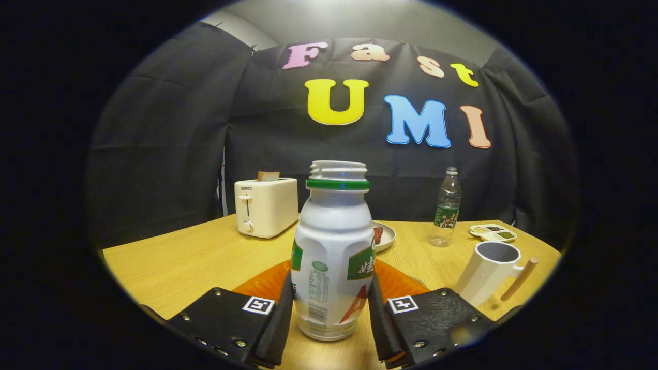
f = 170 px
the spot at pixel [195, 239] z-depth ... 29.6 cm
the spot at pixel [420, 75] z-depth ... 66.9 cm
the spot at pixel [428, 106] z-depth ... 67.9 cm
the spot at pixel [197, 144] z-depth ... 58.7 cm
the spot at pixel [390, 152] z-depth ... 71.9 cm
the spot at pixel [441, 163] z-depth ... 68.3 cm
